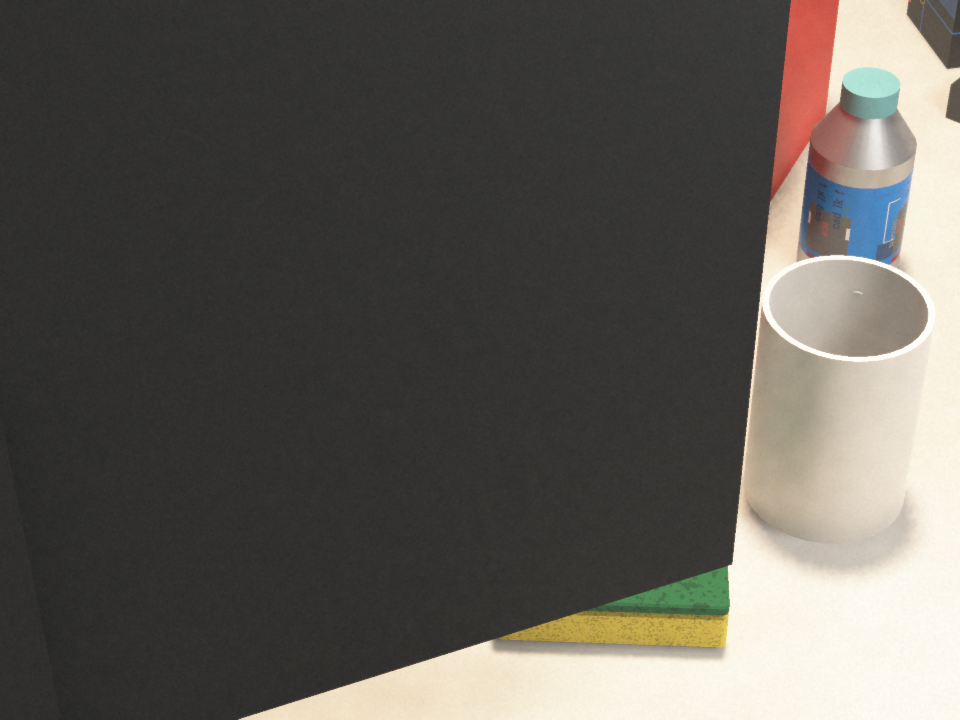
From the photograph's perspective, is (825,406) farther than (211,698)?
Yes

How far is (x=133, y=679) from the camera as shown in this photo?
763mm

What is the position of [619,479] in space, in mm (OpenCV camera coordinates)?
(54, 46, 803)

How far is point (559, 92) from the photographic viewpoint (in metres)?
0.678

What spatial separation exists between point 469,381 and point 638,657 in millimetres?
244

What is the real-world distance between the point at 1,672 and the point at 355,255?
0.183 meters

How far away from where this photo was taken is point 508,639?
3.088ft

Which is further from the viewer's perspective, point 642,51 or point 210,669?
point 210,669

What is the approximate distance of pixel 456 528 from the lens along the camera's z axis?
2.570 feet

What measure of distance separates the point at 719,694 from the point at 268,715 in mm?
198

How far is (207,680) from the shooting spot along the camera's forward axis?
77.9 centimetres

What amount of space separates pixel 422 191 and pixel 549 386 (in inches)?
4.32

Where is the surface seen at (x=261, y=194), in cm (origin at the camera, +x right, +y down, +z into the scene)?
(-6.9, -5.2, 65.6)

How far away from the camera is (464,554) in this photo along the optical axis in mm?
794

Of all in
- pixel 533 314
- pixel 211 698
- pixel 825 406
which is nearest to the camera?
pixel 533 314

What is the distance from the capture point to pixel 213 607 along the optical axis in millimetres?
757

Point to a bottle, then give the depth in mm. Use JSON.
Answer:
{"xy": [859, 173], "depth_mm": 1089}

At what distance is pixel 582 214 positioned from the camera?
2.342 feet
